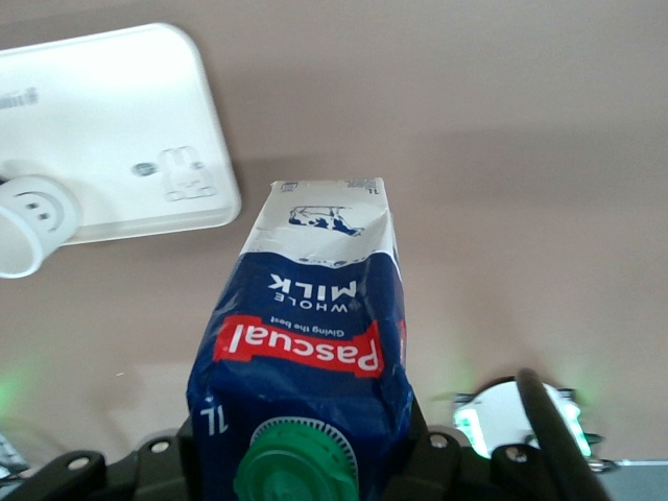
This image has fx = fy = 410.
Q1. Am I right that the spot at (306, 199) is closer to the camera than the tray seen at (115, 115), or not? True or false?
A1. true

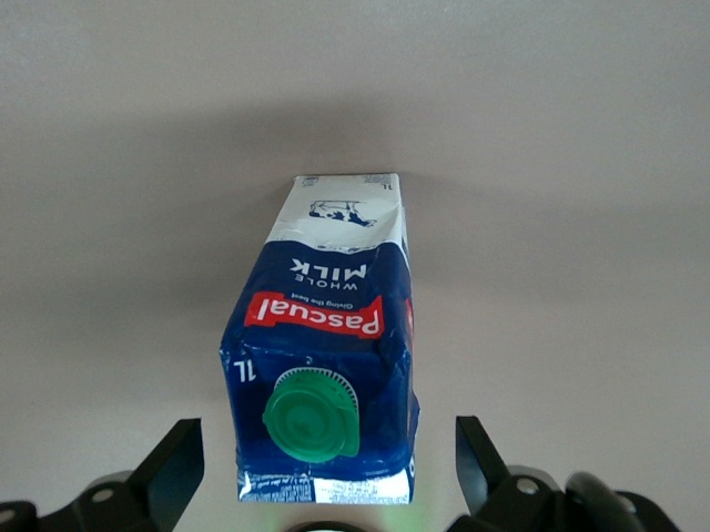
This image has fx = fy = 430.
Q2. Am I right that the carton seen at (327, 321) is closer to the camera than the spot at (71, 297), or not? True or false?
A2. true

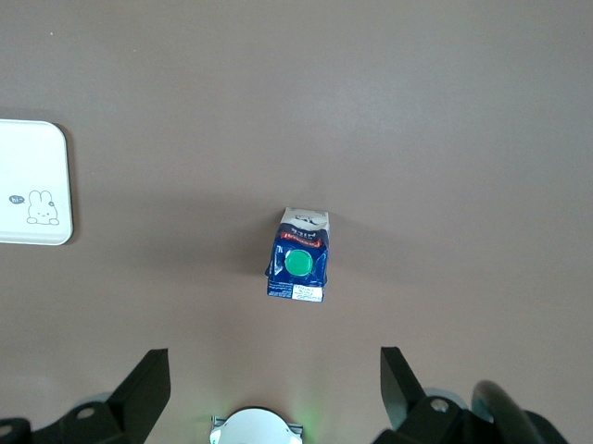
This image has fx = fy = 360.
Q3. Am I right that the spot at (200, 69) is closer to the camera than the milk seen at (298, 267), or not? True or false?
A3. false

